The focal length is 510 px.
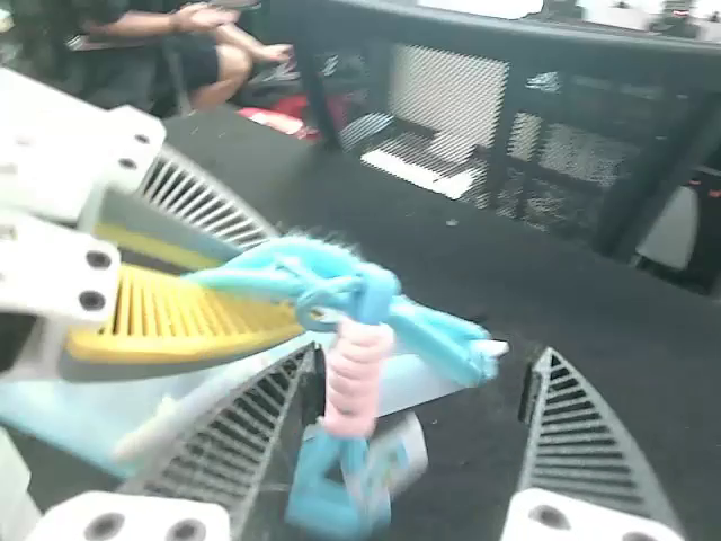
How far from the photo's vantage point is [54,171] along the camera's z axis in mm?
120

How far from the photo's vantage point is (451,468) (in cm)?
30.2

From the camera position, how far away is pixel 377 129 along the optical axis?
622mm

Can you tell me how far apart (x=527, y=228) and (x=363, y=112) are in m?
0.247

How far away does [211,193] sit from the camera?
15.5cm

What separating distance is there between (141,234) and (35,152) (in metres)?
0.040

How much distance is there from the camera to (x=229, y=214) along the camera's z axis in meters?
0.160

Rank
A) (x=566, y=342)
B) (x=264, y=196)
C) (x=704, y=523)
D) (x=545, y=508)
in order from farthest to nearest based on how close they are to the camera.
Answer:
(x=264, y=196), (x=566, y=342), (x=704, y=523), (x=545, y=508)

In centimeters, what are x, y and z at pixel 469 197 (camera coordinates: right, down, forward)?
(12.3, -7.2, 54.7)

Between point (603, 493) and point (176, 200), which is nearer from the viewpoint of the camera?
point (603, 493)

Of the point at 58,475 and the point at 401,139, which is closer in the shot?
the point at 58,475

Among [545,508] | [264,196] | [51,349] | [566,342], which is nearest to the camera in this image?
[545,508]

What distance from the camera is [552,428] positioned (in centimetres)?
9.8

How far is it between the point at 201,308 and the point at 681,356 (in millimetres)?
375

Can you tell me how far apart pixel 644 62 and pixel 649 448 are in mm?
312

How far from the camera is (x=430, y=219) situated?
0.509 m

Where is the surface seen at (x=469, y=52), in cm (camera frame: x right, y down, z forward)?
(11.3, -20.9, 50.4)

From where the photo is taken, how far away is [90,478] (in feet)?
0.961

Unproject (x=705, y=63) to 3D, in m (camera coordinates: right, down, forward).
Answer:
(0.282, -0.162, 0.409)

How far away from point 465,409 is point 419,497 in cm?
6.9

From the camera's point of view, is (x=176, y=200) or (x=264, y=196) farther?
(x=264, y=196)

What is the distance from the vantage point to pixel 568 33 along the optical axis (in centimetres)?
44.7

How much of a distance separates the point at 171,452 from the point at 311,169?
1.672 feet
